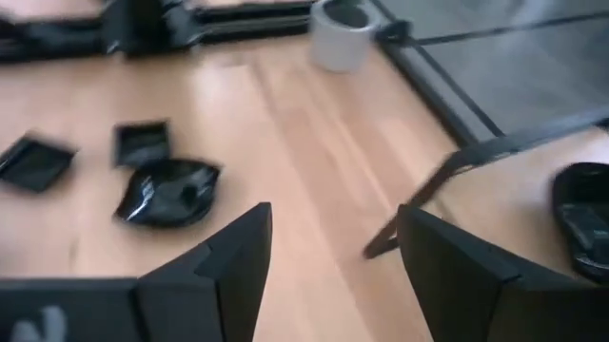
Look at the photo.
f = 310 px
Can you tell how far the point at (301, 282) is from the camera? 31.3 cm
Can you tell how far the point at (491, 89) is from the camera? 205.4 cm
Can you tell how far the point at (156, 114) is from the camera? 40.3 cm
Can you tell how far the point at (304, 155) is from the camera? 40.1 cm
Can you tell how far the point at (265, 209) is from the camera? 9.8 cm
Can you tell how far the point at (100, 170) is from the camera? 34.7 cm
